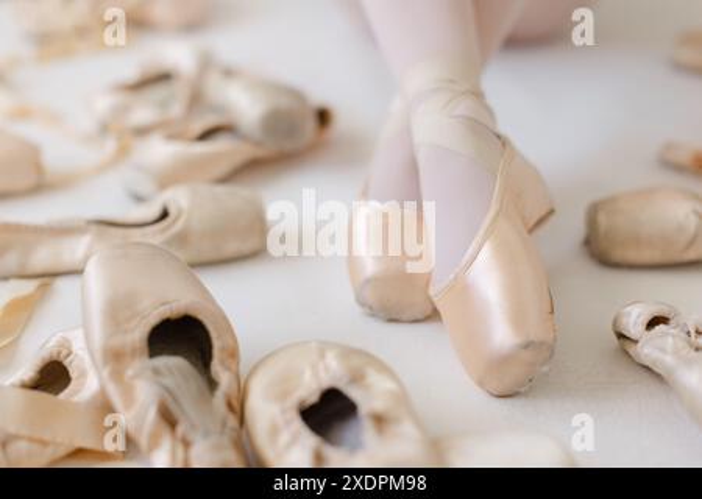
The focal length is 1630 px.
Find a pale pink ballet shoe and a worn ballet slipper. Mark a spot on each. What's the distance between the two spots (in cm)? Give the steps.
Pale pink ballet shoe: at (362, 417), depth ≈ 80.6 cm
Worn ballet slipper: at (499, 248), depth ≈ 86.6 cm
Offset in the image plane ≈ 11.1 cm
Depth offset = 86.6 - 80.6 = 6.0 cm
Distance = √(offset in the image plane² + depth offset²) = √(11.1² + 6.0²) = 12.6 cm
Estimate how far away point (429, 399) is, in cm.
87.8
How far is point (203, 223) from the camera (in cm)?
97.5
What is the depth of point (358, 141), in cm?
115.1
